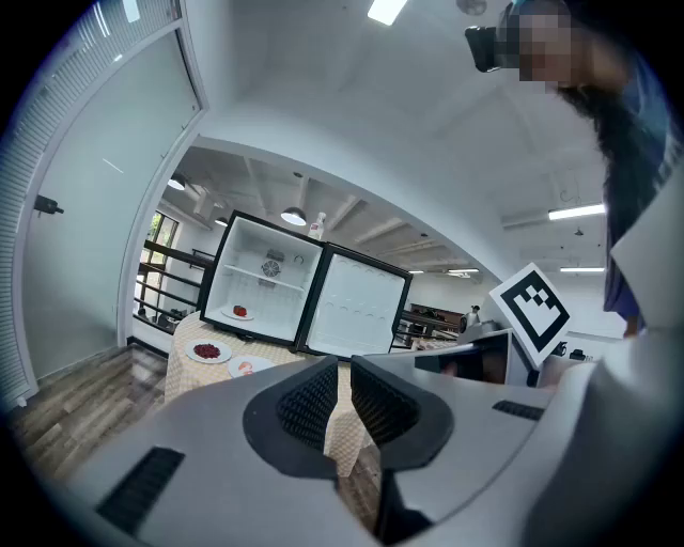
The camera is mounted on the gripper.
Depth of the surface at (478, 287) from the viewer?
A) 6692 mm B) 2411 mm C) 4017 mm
C) 4017 mm
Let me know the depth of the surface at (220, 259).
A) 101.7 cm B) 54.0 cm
B) 54.0 cm
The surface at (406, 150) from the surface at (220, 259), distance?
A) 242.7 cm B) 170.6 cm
A) 242.7 cm
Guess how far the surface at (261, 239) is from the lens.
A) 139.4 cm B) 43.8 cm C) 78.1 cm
C) 78.1 cm
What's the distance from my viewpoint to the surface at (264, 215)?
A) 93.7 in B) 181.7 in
B) 181.7 in
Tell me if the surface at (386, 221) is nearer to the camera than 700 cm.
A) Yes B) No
A) Yes
